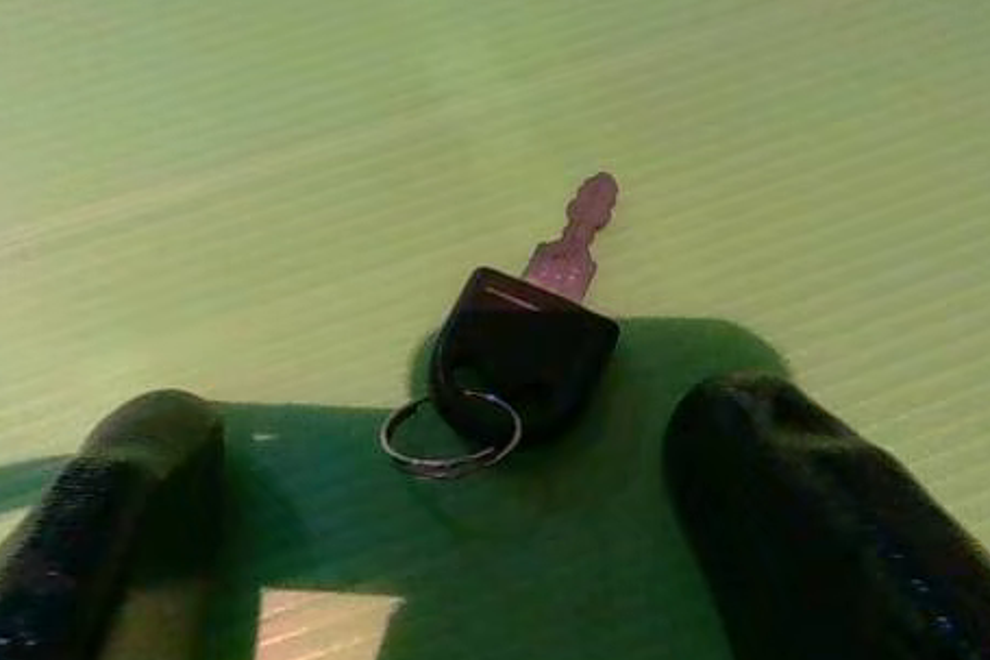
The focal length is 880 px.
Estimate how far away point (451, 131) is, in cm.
12.8
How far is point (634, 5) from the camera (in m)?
0.137
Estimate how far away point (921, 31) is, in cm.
13.6
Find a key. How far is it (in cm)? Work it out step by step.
Pixel: (525, 334)
Edges: (475, 274), (615, 345)
Apparent span = sqrt((615 - 475)**2 + (345 - 274)**2) = 157 px
True span ~ 2.0 cm
Depth = focal length * true span / apparent span = 880 * 2.0 / 157 = 11.2 cm
